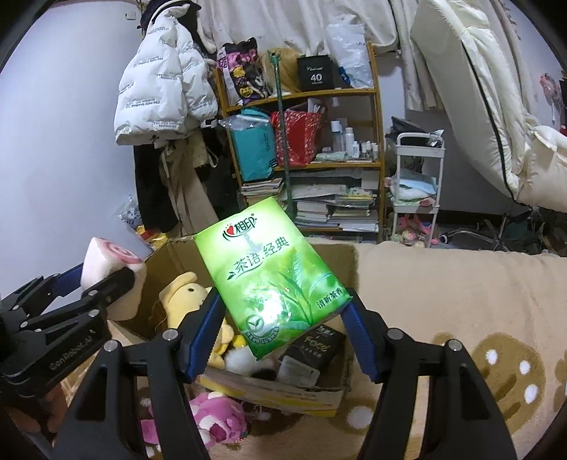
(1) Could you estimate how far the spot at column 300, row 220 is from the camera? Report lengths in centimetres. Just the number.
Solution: 106.2
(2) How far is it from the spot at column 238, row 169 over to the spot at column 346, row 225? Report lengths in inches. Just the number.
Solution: 23.2
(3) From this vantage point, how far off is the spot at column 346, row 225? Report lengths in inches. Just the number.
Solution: 40.5
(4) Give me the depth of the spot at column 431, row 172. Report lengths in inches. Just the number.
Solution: 33.8
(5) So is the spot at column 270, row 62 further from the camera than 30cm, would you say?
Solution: yes
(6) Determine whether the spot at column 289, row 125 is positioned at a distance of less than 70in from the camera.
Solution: yes
